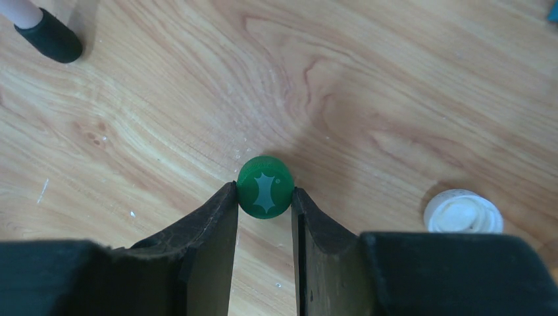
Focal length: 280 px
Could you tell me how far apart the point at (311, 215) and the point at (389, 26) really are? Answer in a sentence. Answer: It comes to 94mm.
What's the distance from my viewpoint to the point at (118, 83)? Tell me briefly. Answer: Approximately 164mm.
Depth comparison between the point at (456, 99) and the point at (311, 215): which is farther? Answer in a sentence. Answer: The point at (456, 99) is farther.
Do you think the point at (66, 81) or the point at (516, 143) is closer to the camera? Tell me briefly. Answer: The point at (516, 143), it seems.
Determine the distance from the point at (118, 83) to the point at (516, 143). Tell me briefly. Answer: Looks like 209mm.
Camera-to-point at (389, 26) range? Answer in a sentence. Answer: I'd say 129mm.
